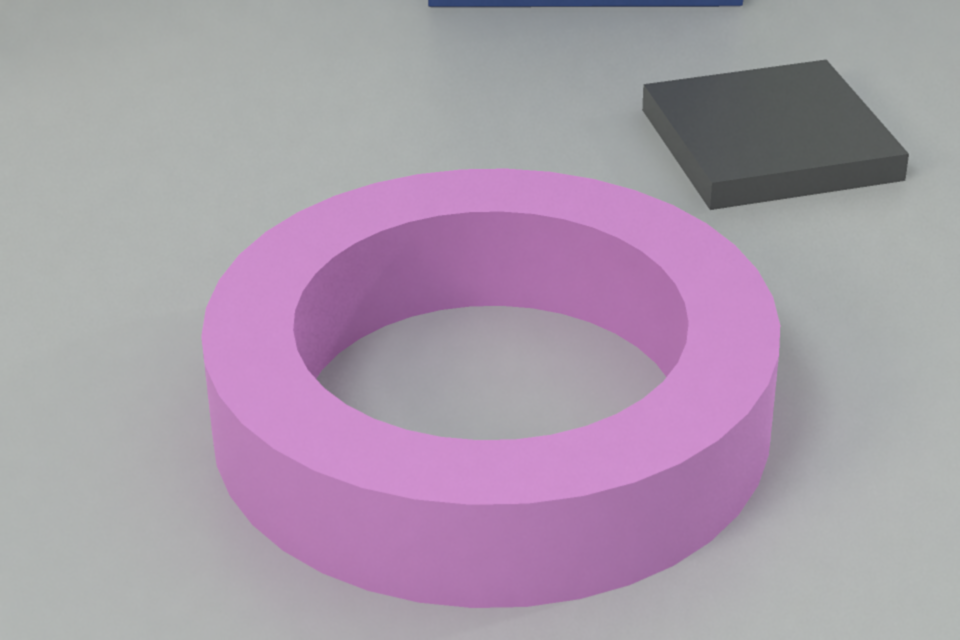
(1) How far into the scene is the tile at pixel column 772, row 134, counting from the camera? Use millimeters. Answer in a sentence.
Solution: The camera is 465 mm from the tile at pixel column 772, row 134.
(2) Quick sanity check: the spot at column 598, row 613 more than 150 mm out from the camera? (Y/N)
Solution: Y.
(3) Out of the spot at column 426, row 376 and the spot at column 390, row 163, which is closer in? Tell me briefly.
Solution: Should be the spot at column 426, row 376.
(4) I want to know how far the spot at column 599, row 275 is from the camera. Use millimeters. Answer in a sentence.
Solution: It's about 406 mm away.
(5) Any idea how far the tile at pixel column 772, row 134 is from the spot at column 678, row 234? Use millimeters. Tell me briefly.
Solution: Just about 77 mm.
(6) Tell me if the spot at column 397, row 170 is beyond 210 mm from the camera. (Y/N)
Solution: Y.
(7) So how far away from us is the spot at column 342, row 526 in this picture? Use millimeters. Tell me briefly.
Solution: Close to 342 mm.
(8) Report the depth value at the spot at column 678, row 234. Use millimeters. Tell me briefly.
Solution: Around 399 mm.
